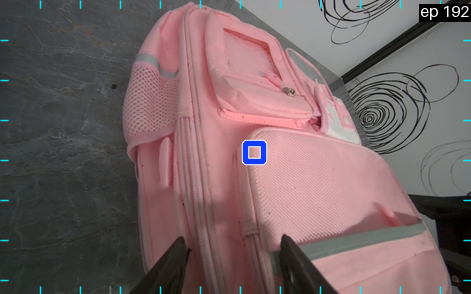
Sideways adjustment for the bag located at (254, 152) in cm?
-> Right 1.6 cm.
